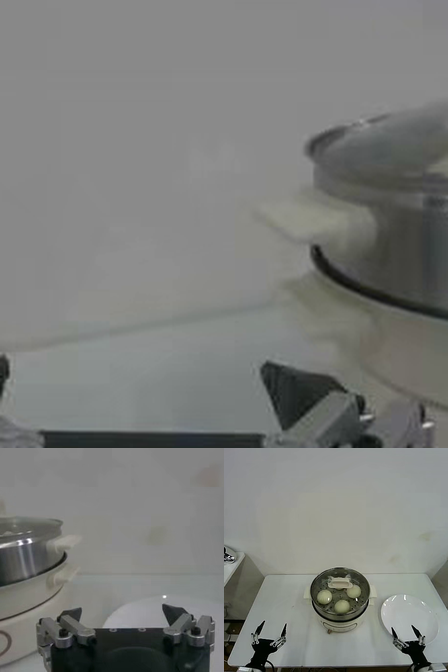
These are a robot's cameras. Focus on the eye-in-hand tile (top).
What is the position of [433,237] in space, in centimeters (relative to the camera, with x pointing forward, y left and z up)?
(33.5, -10.0, -0.7)

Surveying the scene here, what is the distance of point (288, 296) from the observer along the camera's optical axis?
443mm

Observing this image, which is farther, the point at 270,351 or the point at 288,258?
the point at 288,258

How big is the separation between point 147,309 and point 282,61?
30.2 cm

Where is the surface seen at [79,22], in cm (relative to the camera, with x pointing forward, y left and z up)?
(62.9, 14.6, 20.2)

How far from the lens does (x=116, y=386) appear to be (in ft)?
1.941

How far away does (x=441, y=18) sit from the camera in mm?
711

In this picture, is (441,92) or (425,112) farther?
(441,92)

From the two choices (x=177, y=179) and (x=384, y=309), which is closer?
(x=384, y=309)

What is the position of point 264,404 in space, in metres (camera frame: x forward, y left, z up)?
(0.552, -0.031, -0.150)

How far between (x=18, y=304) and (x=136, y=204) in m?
0.169

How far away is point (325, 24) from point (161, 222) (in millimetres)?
266

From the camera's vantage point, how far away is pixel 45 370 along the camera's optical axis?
0.628 m

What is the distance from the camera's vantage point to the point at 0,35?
61.4 centimetres

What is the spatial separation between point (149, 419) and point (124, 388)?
0.060 metres

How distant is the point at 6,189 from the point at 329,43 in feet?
1.210

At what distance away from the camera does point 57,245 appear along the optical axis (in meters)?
0.676

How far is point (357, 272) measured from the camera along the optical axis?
386mm

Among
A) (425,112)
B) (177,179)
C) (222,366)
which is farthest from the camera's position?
(177,179)

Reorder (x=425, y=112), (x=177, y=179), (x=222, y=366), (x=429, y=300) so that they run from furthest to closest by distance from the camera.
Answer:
(x=177, y=179) > (x=222, y=366) > (x=425, y=112) > (x=429, y=300)

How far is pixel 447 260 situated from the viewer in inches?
13.17

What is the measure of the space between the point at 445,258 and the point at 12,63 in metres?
0.465

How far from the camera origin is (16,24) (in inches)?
24.22
